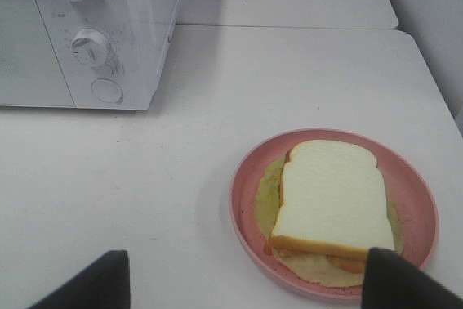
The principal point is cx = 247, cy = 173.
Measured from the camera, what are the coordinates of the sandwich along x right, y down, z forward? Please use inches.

(2.8, 1.3, 14.7)

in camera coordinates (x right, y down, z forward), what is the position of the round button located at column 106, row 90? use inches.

(-6.7, -3.9, 19.5)

